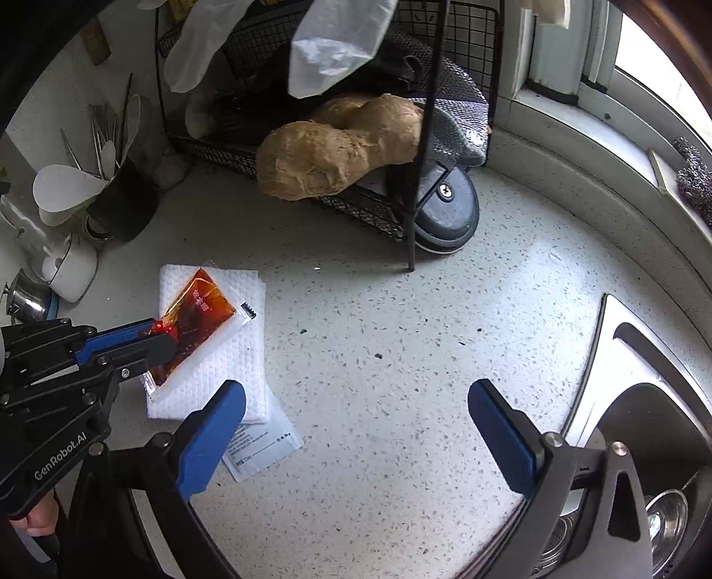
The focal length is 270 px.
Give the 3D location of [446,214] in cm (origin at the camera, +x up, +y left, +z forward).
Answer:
(5.8, -5.8, 16.7)

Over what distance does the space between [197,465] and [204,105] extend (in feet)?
1.12

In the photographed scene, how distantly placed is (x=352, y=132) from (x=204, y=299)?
4.69 inches

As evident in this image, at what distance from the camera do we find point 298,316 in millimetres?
181

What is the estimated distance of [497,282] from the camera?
0.17 metres

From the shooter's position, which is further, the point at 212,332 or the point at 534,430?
the point at 212,332

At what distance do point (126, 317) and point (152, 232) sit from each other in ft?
0.36

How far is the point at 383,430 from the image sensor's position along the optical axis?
146mm

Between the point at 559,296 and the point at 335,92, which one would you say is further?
the point at 559,296

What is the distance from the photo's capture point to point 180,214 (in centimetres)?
25.1

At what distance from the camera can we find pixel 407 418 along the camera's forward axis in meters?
0.15

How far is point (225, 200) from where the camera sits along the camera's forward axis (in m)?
0.24

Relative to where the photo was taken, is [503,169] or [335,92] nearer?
[335,92]

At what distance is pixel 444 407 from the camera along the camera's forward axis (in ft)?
0.48

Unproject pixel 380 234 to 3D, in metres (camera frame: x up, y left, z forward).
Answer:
(0.052, -0.017, 0.200)

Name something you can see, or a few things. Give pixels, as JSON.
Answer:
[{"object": "white paper towel", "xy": [223, 352]}]

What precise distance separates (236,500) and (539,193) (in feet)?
1.18

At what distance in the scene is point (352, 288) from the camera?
185 millimetres
